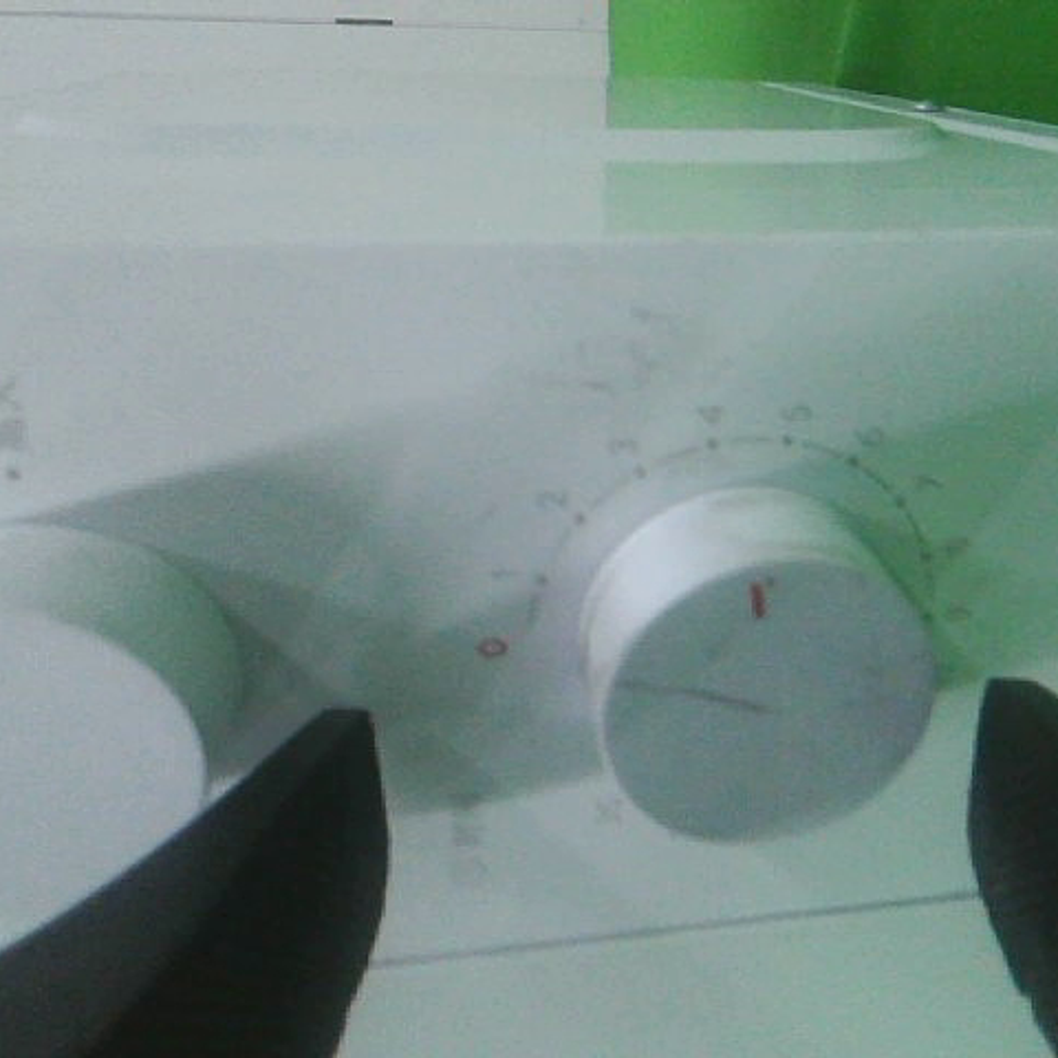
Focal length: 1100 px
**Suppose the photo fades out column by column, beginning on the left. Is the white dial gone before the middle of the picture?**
No.

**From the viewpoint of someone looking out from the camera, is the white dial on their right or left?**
Right.

